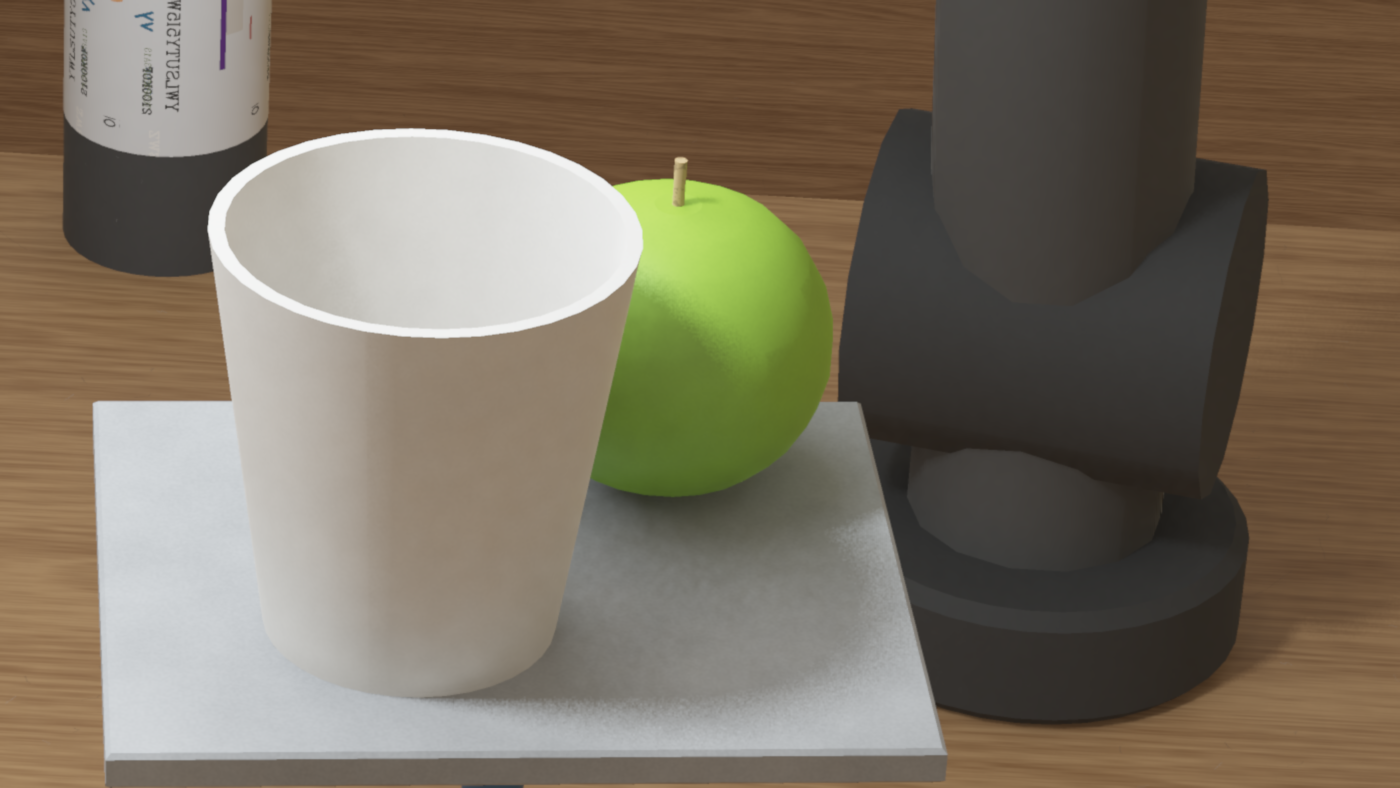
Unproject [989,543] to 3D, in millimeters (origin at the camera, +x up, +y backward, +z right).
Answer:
(-39, -1620, 76)

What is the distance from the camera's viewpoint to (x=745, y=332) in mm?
1239

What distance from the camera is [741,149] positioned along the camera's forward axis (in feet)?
10.508

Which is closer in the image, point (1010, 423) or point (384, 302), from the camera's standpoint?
point (384, 302)

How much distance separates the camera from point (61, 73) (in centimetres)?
323.1

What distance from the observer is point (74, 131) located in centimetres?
179.3

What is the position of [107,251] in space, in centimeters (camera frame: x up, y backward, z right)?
(4.2, -180.1, -17.4)

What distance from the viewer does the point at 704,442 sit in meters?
1.244

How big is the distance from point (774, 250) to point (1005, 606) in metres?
0.369

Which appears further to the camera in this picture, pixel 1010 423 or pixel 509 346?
pixel 1010 423

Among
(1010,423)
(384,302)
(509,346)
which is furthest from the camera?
(1010,423)

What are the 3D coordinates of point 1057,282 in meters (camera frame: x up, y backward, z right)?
(0.028, -1.568, 0.091)

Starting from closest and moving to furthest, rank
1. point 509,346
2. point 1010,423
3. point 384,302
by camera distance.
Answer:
point 509,346, point 384,302, point 1010,423

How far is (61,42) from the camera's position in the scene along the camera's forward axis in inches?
128.42

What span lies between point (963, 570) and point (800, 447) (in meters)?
0.328

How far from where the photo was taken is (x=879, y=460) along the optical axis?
5.462 ft

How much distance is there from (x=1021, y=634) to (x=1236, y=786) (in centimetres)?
6.9

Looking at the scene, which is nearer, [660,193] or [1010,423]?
[660,193]

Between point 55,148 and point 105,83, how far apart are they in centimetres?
139.4

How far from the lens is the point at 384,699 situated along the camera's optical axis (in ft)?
3.939

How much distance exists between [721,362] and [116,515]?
0.422ft

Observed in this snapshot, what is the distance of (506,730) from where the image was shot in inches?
47.00
